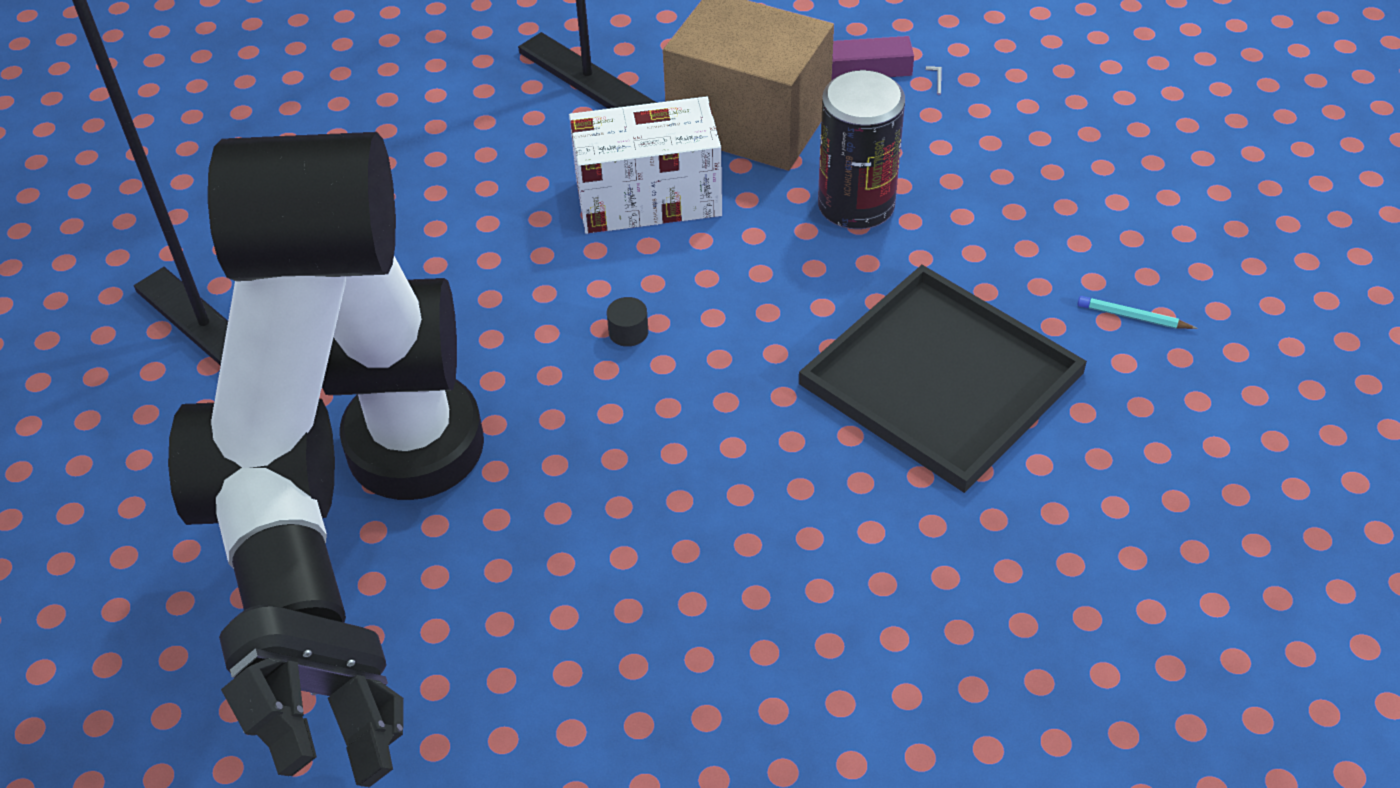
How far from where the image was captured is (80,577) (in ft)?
3.706

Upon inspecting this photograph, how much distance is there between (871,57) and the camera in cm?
144.9

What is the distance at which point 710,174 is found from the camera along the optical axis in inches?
51.78

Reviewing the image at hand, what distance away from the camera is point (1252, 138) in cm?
140.2

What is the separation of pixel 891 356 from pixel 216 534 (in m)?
0.527

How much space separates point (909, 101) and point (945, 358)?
1.037 ft

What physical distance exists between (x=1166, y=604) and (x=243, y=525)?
2.024 ft

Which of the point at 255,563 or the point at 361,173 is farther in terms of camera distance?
the point at 255,563

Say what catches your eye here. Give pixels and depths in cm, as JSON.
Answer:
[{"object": "tray", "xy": [942, 376], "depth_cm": 122.8}]

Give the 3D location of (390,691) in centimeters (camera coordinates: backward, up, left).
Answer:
(-95.6, -18.0, 18.7)

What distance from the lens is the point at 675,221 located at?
4.427 feet

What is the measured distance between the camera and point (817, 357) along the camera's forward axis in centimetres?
122.8

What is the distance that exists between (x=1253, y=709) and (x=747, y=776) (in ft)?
1.102

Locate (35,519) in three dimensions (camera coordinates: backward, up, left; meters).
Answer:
(-1.164, -0.092, 0.488)

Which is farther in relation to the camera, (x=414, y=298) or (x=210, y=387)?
(x=210, y=387)

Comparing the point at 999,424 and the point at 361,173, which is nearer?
the point at 361,173

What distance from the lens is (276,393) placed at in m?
0.937

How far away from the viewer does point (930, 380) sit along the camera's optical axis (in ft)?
4.020
